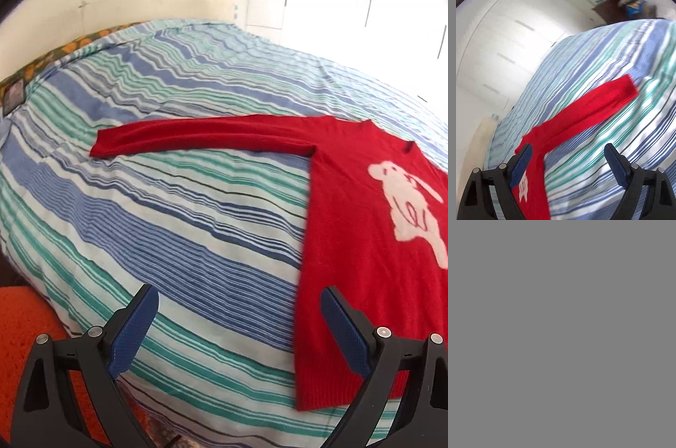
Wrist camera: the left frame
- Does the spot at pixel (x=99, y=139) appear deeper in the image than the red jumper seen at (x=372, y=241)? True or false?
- True
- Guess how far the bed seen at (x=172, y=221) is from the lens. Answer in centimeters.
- ~19 centimeters
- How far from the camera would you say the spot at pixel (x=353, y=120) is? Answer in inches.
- ~14 inches
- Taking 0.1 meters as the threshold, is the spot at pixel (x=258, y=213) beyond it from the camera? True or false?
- True
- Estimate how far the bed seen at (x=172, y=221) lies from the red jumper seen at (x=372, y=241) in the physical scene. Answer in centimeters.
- ~20 centimeters
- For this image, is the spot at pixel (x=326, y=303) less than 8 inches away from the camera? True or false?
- True
